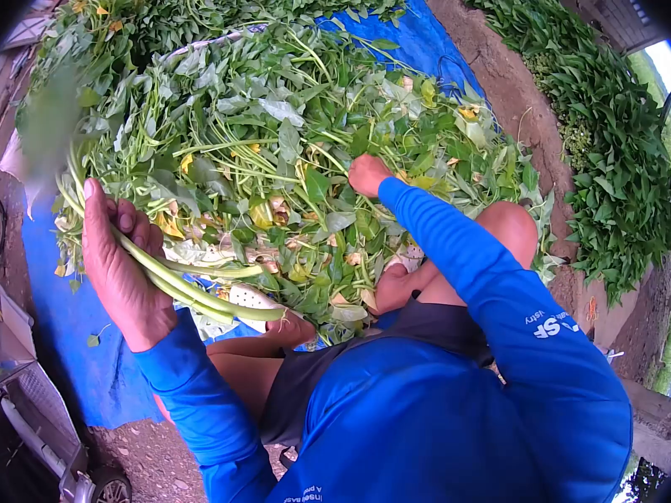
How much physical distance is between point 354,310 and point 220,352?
378 millimetres

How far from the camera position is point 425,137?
0.629 meters

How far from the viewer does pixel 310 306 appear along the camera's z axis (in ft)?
2.348

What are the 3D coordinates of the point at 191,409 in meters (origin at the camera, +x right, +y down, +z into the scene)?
(-0.158, 0.173, 0.211)

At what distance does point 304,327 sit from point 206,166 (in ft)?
1.566

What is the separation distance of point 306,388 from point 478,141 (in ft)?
2.647

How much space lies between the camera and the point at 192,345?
0.236m

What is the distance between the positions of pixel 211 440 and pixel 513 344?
348mm

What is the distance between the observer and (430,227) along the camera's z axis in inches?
14.56

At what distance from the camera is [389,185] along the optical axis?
43.4cm

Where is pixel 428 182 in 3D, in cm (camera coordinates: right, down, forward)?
(24.8, -18.7, 64.5)

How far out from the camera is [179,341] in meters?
0.216

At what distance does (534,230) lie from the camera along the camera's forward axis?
34.7cm

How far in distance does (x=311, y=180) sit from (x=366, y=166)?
16.1cm

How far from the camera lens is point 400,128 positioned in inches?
26.31

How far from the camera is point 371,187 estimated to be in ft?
1.538

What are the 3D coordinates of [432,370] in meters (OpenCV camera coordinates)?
(0.130, 0.158, 0.301)

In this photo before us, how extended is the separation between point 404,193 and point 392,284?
0.291 m
